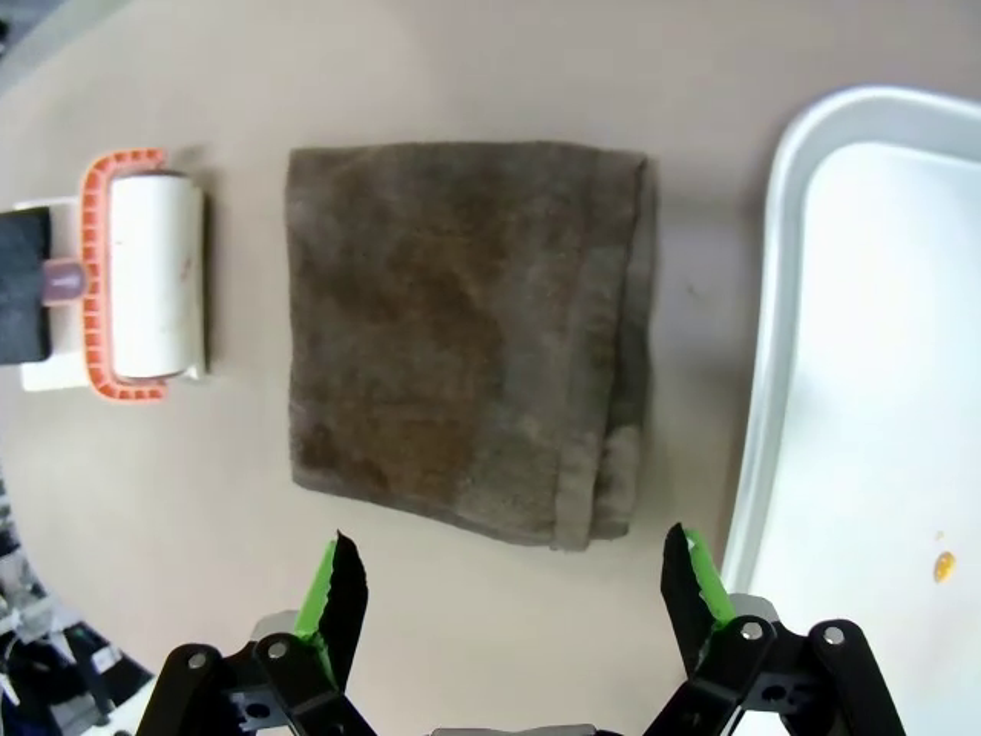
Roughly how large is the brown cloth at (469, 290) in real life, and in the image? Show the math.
Physical size ≈ 16.0 cm
Edges: (469, 144), (469, 528)
Apparent size = 528 - 144 = 384 px
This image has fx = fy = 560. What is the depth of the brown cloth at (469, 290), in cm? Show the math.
Distance = focal length · physical size / apparent size = 560 · 16.0 / 384 = 23.3 cm
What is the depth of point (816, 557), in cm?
19.6
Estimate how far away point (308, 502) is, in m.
0.290
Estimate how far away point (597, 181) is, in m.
0.188
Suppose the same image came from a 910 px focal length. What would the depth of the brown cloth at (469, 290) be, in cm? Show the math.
Distance = focal length · physical size / apparent size = 910 · 16.0 / 384 = 37.9 cm
